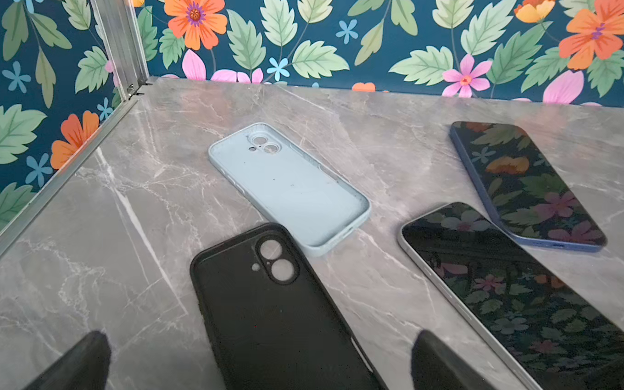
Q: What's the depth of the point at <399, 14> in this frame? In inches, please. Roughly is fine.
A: Roughly 16in from the viewpoint.
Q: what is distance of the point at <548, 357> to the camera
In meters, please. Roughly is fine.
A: 0.20m, roughly.
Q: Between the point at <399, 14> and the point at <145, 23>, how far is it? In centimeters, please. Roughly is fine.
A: It comes to 35cm.
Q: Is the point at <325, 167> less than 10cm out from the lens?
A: no
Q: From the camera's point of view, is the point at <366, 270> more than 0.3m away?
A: no
